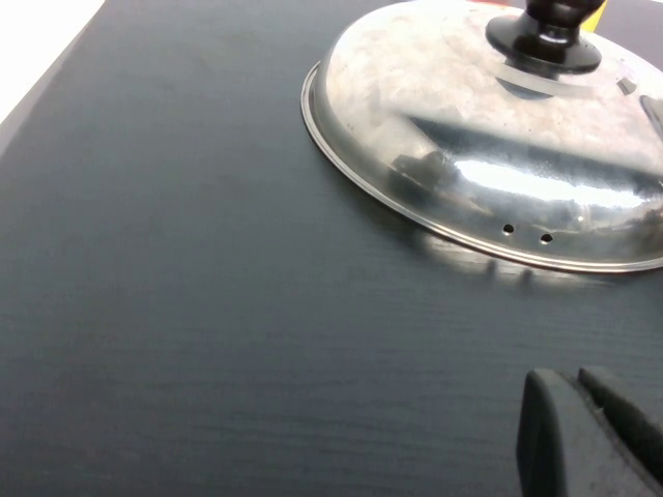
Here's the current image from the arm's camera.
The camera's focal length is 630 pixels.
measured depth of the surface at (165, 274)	190 mm
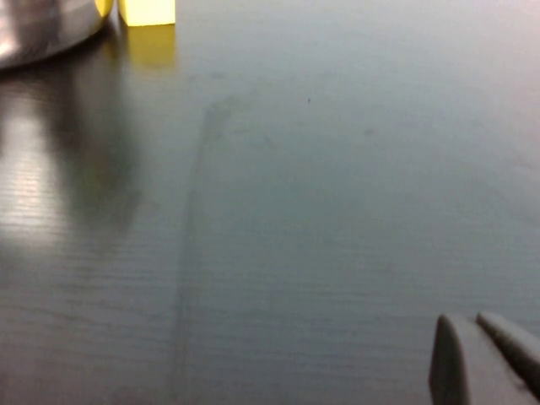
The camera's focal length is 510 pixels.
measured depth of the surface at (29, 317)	147 mm
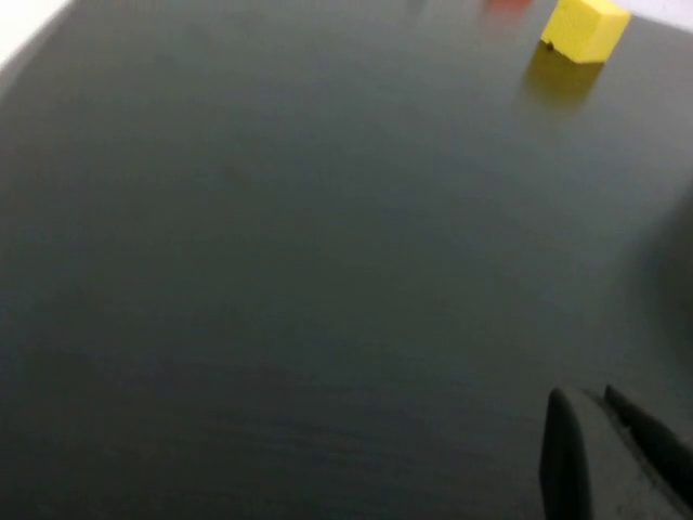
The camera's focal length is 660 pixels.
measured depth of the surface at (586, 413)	99 mm
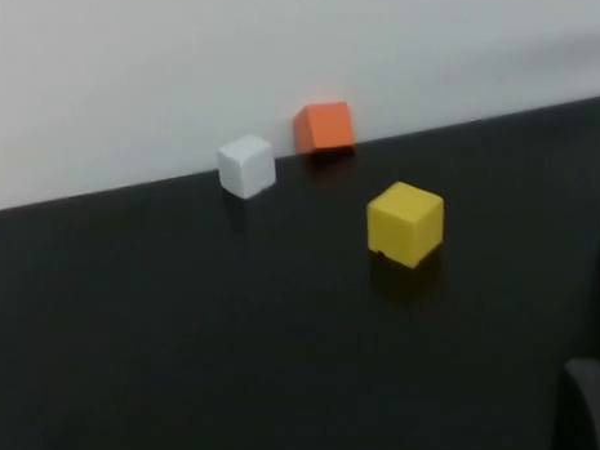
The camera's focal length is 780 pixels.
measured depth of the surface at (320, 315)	472 mm
